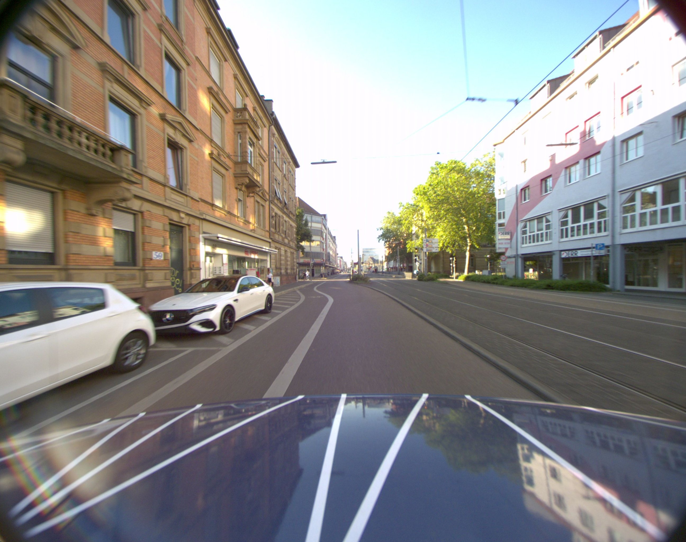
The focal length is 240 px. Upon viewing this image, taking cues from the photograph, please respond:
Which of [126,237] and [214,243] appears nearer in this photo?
[126,237]

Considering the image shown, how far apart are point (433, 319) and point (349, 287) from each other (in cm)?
1498

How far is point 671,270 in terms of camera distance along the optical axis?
606 inches

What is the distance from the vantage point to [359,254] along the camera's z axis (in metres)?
30.1

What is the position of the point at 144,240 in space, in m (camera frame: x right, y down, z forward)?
(-7.59, -1.25, 9.14)

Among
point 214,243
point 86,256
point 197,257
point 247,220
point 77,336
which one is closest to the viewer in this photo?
point 77,336

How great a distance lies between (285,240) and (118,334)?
25.6 meters

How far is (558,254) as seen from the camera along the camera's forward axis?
19673 mm

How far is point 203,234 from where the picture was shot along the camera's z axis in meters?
12.7

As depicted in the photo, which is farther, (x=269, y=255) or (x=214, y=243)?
(x=269, y=255)

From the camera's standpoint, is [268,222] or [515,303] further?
[268,222]

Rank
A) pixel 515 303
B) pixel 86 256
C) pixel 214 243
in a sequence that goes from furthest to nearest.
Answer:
pixel 214 243
pixel 515 303
pixel 86 256

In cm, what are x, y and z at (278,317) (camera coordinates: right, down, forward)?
(-240, 162, 881)

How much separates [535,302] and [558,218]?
44.0 ft

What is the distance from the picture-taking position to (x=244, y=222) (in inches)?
695

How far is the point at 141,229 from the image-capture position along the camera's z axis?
9.09m

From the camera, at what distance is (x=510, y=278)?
25335 mm

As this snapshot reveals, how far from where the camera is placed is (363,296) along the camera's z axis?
50.3 ft

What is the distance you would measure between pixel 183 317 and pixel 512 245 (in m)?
29.3

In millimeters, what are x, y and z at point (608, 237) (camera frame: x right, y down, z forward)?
(17379, -2380, 15830)

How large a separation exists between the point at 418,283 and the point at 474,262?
111 feet

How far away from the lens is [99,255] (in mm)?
7521

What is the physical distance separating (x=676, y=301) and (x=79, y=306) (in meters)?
22.2
